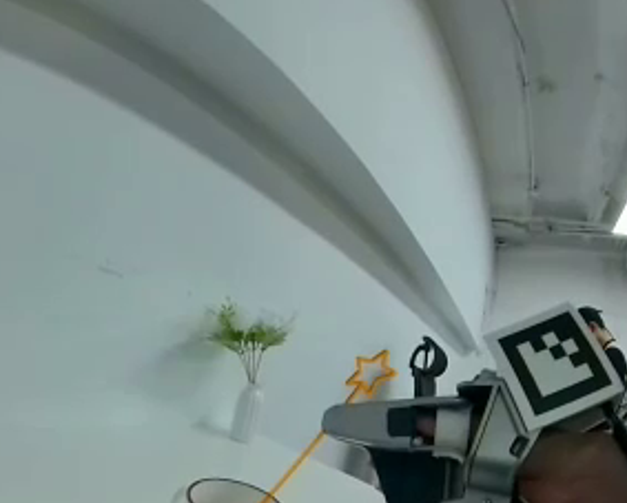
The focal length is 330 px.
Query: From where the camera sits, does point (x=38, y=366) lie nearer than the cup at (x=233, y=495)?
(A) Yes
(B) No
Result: B
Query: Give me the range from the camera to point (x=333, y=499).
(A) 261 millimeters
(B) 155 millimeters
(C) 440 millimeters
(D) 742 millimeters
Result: C
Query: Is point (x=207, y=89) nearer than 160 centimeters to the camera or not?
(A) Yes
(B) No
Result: A
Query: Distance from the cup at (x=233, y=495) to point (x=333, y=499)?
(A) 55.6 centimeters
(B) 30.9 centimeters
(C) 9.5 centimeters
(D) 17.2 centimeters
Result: B
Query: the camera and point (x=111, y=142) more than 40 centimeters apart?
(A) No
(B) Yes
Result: B
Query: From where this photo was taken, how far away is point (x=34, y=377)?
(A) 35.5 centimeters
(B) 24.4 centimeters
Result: A
